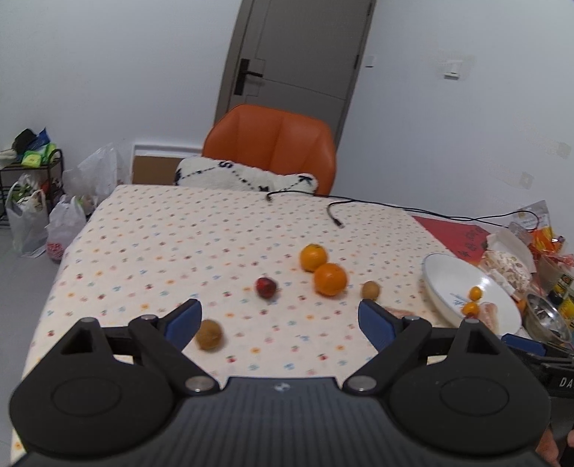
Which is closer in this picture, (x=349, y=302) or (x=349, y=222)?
(x=349, y=302)

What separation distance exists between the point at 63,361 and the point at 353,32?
2.114 meters

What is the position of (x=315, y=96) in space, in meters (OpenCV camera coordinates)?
(0.193, -0.921, 1.703)

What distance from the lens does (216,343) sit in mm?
228

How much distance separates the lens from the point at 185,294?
28.4 centimetres

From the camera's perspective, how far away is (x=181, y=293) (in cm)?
28.4

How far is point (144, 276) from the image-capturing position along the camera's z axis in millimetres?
290

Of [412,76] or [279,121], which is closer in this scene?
[279,121]

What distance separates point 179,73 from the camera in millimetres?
1361

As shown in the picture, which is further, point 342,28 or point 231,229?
point 342,28

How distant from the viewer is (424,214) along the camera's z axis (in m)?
0.785

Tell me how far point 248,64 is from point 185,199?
137.4 centimetres

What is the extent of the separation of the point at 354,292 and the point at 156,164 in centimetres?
152.7

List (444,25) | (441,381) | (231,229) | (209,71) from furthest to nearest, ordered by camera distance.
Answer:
(209,71), (444,25), (231,229), (441,381)

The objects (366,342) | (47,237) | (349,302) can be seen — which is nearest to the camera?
(366,342)

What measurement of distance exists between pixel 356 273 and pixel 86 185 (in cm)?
153.1

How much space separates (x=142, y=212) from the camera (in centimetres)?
41.0

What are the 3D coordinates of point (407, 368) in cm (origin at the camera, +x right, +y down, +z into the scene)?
(3.7, 4.1, 7.1)

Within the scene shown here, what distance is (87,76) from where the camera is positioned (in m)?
1.136

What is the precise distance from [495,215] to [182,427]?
1.170 metres

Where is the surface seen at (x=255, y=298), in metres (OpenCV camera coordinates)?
(-0.036, 0.074, 0.310)

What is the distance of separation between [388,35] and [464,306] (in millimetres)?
1744

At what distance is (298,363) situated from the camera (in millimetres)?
243
